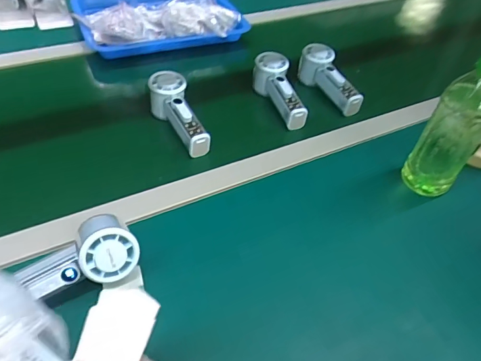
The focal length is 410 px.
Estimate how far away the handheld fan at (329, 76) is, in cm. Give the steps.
Endpoints: (301, 53), (362, 101)
Actual size: about 14.0 cm
Apparent size = sqrt((362 - 301)^2 + (101 - 53)^2) = 78 px
Depth = focal length * actual size / apparent size = 410 * 14.0 / 78 = 73.6 cm
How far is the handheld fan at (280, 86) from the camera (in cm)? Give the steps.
Endpoints: (262, 52), (292, 130)
Actual size: about 14.2 cm
Apparent size = sqrt((292 - 262)^2 + (130 - 52)^2) = 84 px
Depth = focal length * actual size / apparent size = 410 * 14.2 / 84 = 69.3 cm
